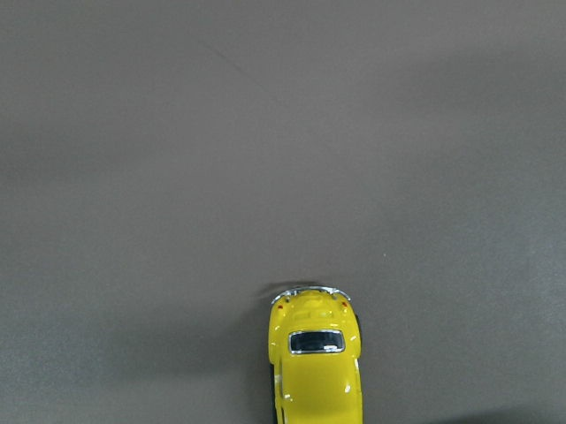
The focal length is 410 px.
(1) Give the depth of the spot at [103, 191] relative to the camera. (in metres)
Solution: The depth is 0.233 m.
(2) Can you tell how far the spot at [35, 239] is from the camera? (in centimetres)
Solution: Close to 23.2 cm.
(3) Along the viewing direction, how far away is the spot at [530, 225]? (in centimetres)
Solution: Approximately 22.9 cm.
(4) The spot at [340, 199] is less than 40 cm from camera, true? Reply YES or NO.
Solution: YES
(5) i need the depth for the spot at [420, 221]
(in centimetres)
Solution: 23.0 cm or so.
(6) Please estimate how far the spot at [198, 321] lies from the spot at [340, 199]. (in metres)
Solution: It comes to 0.105 m.
